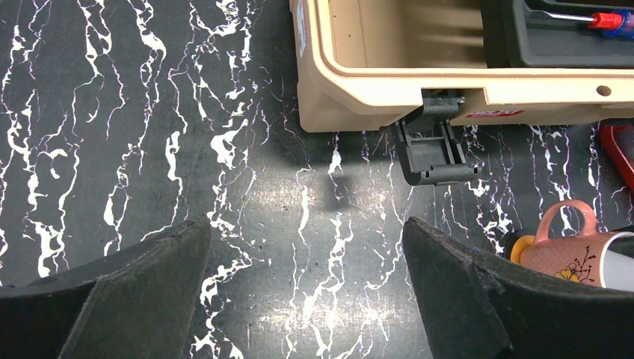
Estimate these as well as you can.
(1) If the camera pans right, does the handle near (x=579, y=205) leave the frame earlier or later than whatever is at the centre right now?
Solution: later
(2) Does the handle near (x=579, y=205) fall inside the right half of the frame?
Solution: yes
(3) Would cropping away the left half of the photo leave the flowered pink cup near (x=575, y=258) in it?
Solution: yes
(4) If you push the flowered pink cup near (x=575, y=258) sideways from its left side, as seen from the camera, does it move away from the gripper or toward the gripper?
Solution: away from the gripper
